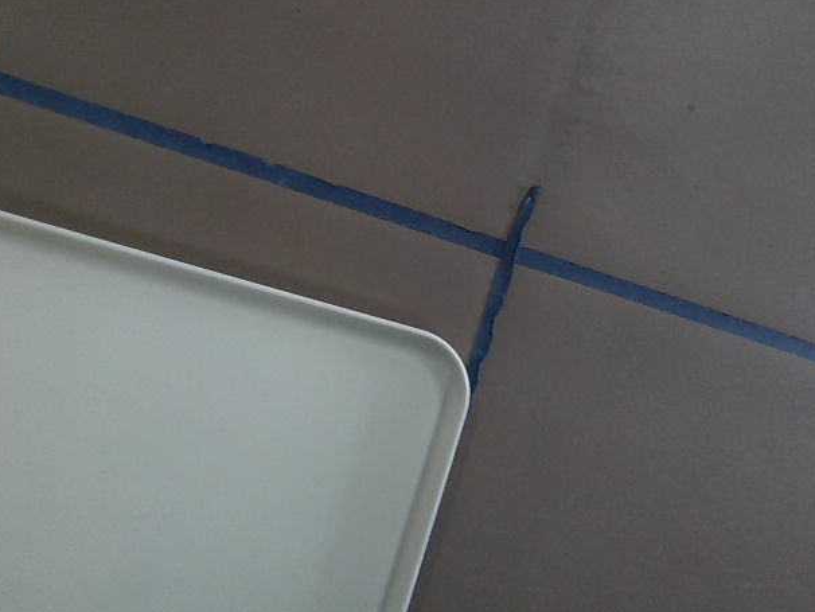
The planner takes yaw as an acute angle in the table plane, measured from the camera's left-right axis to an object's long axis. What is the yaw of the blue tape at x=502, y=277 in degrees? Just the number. 72
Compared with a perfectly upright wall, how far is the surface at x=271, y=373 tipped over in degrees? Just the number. 90
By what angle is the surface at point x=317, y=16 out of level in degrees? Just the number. 0
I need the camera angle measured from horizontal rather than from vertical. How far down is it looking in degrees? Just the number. 80
